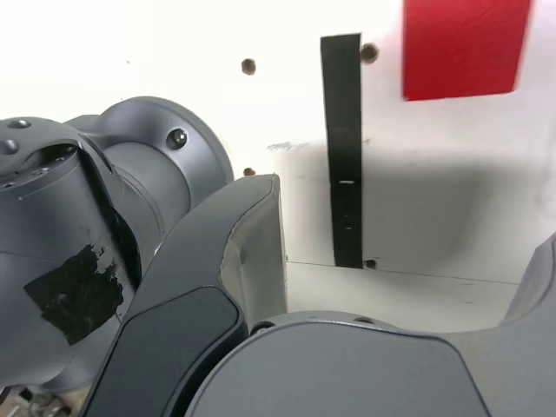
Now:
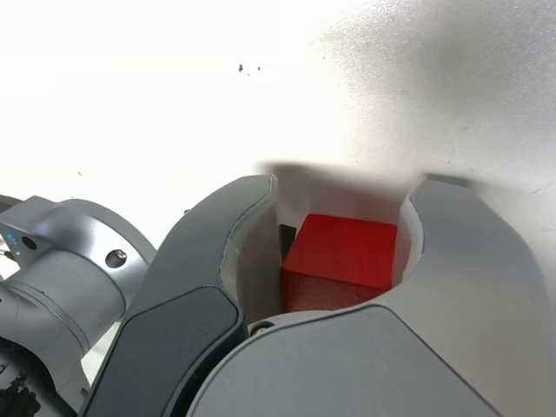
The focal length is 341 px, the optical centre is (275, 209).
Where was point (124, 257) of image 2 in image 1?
[184, 137]
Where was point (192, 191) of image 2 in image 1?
[247, 33]
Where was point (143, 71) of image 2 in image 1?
out of view
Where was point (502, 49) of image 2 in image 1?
out of view
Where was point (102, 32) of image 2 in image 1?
out of view
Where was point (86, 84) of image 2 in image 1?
out of view
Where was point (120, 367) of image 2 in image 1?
on the gripper
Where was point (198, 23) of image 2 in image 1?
out of view
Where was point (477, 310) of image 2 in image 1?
out of view
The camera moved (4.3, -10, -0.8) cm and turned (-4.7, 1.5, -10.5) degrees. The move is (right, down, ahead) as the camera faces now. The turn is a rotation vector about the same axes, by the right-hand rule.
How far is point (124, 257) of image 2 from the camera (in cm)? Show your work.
In image 1: (184, 137)
Lens distortion: small
Without the rotation = (184, 137) rotated by (4.7, -1.5, 10.5) degrees = (190, 90)
Shift in y = 90 - 257 = -167 px
Pixels from centre = 90 - 209 = -119 px
Depth = (focal length · move down - pixels from centre · move ahead) / shift = (341 · (-10) - (-119) · (-0.8)) / (-167) = (-3410 - 95.2) / (-167) = -3505.2 / (-167) = 21.0 cm
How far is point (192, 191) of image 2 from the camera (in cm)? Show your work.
In image 1: (247, 33)
Lens distortion: small
Without the rotation = (247, 33) rotated by (4.7, -1.5, 10.5) degrees = (273, -7)
Shift in y = -7 - 191 = -198 px
Pixels from centre = -7 - 209 = -216 px
Depth = (focal length · move down - pixels from centre · move ahead) / shift = (341 · (-10) - (-216) · (-0.8)) / (-198) = (-3410 - 172.8) / (-198) = -3582.8 / (-198) = 18.1 cm
